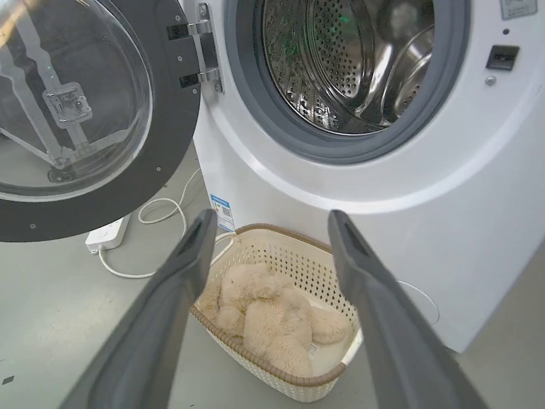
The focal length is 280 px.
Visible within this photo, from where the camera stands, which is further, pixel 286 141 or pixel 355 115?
pixel 355 115

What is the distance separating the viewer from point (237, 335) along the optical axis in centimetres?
49.4

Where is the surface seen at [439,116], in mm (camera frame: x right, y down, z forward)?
(190, -101, 321)

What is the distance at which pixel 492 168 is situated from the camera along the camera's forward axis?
0.30m

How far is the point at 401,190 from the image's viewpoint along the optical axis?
395 mm

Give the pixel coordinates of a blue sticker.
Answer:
[223, 211]

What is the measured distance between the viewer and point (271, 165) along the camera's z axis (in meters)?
0.54

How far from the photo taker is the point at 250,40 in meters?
0.45

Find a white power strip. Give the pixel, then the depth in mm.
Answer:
(107, 236), 798 mm

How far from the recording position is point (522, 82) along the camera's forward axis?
0.26 meters

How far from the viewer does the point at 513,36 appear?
0.24 meters

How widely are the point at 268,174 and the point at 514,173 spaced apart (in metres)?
0.37

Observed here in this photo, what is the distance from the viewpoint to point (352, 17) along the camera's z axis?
25.15 inches

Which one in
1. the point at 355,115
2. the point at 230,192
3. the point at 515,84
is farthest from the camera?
the point at 355,115

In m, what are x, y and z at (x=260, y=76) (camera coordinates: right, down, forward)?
(-0.023, -0.226, 0.490)

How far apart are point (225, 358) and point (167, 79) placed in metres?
0.52

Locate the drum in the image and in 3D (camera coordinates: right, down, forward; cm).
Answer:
[351, 63], at (19.6, -35.5, 69.8)

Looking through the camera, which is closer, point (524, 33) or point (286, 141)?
point (524, 33)

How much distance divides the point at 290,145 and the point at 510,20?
31.3 centimetres

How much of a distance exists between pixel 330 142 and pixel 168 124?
281mm
